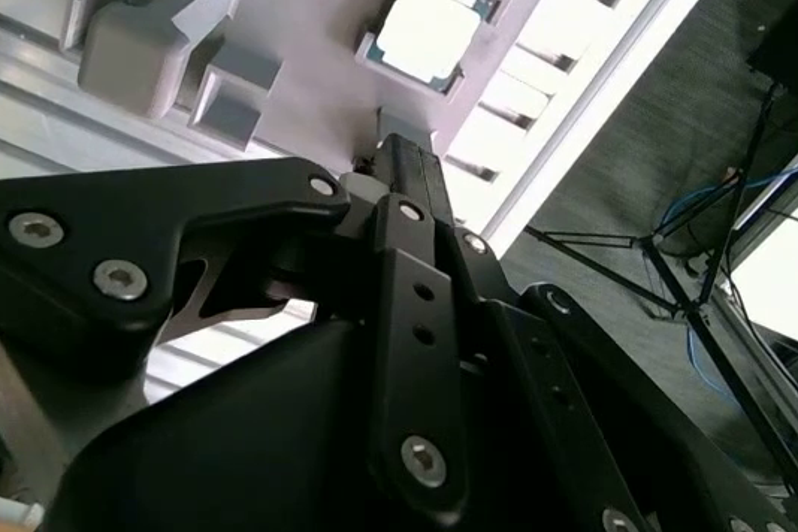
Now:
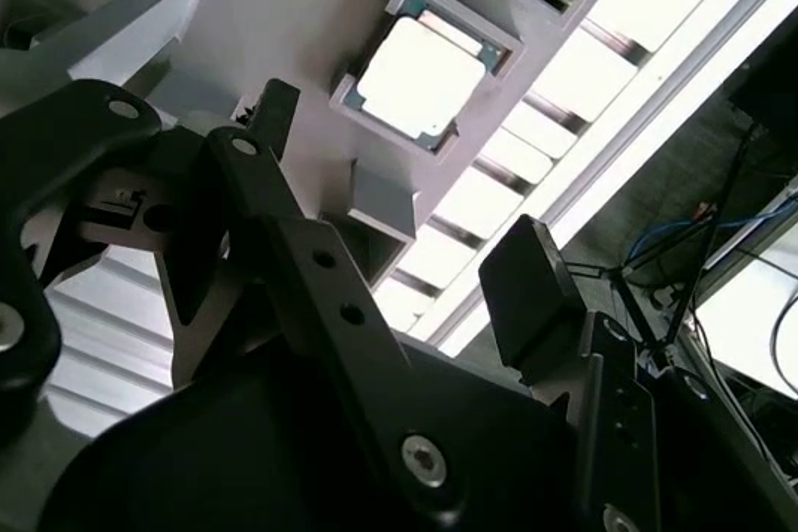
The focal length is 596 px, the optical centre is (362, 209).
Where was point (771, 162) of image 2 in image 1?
[796, 121]
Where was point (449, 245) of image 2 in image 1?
[467, 182]
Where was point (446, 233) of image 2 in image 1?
[463, 170]
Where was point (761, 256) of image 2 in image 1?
[793, 215]
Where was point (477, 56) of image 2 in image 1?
[472, 7]
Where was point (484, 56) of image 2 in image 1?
[479, 7]
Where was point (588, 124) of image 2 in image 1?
[574, 62]
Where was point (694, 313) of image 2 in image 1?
[729, 277]
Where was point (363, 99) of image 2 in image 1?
[383, 52]
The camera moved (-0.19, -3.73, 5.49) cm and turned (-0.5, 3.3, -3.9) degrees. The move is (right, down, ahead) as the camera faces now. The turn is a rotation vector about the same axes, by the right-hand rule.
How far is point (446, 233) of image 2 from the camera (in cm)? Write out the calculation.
In image 1: (463, 170)
Lens distortion: small
Corrected for the turn = (463, 170) rotated by (0.5, -3.3, 3.9) degrees = (431, 171)
Shift in y = 171 − 233 = -62 px
Pixels from centre = 171 − 209 = -38 px
Depth = (focal length × move down − pixels from centre × move ahead) ÷ shift = (596 × (-3.73) − (-38) × 5.49) ÷ (-62) = (-2223.08 − (-208.62)) ÷ (-62) = -2014.46 ÷ (-62) = 32.5 cm
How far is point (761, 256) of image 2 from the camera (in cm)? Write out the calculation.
In image 1: (793, 215)
Lens distortion: small
Corrected for the turn = (793, 215) rotated by (0.5, -3.3, 3.9) degrees = (742, 237)
Shift in x = 742 − 761 = -19 px
Pixels from centre = 742 − 362 = 380 px
Depth = (focal length × move right − pixels from centre × move ahead) ÷ shift = (596 × (-0.19) − 380 × 5.49) ÷ (-19) = (-113.24 − 2086.2) ÷ (-19) = -2199.44 ÷ (-19) = 115.8 cm
